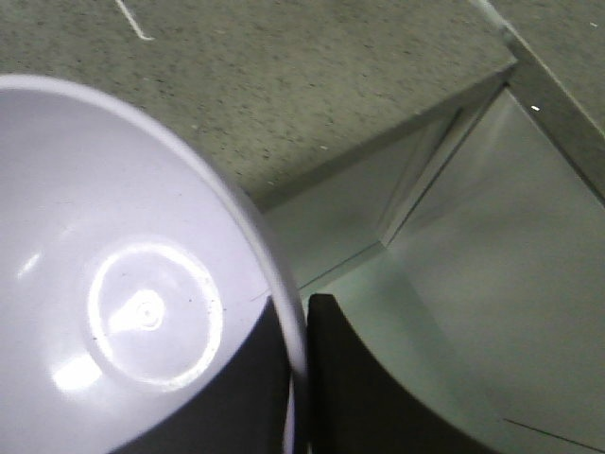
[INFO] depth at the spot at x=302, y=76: 0.341 m.
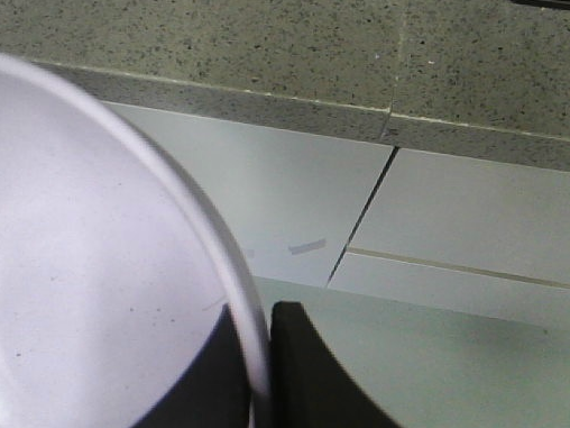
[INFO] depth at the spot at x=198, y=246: 0.135 m.
